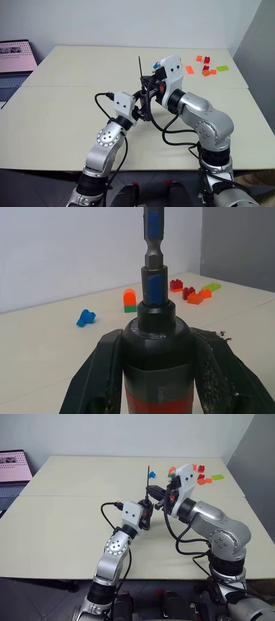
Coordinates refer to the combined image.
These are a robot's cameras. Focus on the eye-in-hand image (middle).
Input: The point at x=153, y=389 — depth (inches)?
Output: about 3 inches
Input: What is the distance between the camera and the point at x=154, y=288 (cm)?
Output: about 8 centimetres
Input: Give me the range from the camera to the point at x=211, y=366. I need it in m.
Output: about 0.07 metres
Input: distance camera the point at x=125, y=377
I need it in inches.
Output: about 3 inches
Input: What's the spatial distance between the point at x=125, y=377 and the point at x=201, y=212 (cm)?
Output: about 85 centimetres
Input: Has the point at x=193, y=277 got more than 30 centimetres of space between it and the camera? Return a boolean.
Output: true
